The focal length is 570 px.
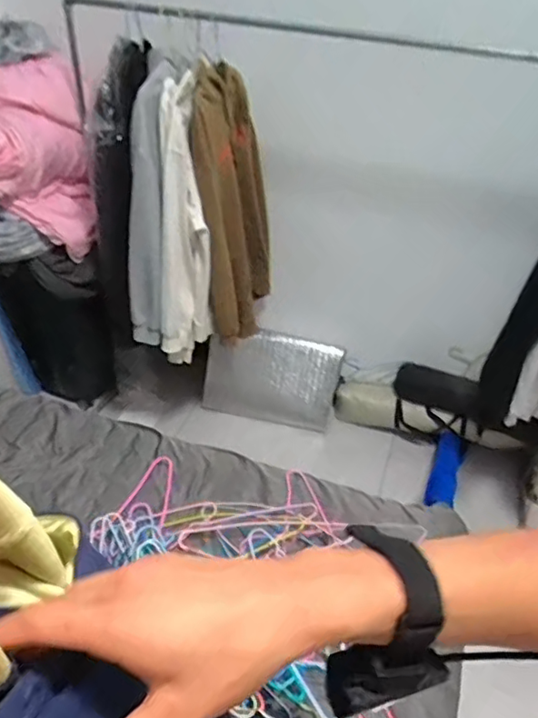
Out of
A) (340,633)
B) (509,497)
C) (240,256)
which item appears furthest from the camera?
(509,497)

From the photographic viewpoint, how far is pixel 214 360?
224.1 centimetres

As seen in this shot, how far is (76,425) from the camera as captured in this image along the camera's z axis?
1.522 meters

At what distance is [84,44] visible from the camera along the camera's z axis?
1669mm

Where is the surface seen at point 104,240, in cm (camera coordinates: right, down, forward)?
(-49.6, -35.5, 173.3)

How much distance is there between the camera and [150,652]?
26.5cm

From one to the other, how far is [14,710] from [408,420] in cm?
196.3

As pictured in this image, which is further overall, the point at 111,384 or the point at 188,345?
the point at 111,384

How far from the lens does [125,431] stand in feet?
5.104

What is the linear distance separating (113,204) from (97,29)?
1.581 ft

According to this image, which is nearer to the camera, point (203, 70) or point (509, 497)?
point (203, 70)

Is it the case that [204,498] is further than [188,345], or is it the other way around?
[188,345]

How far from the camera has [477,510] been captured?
1.999 meters

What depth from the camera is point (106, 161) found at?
1.557 metres

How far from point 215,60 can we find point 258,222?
53.4 cm

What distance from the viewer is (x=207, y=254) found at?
65.43 inches

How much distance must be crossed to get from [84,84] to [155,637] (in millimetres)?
1841

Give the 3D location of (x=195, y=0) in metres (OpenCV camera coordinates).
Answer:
(-0.209, -1.020, 1.678)

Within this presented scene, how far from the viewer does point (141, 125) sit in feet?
4.902

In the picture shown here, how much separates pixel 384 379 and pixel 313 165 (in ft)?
3.032

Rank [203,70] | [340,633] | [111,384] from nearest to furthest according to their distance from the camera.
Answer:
[340,633] → [203,70] → [111,384]

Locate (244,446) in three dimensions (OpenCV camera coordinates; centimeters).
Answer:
(-10.3, 36.2, 233.0)

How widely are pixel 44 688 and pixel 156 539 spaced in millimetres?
969
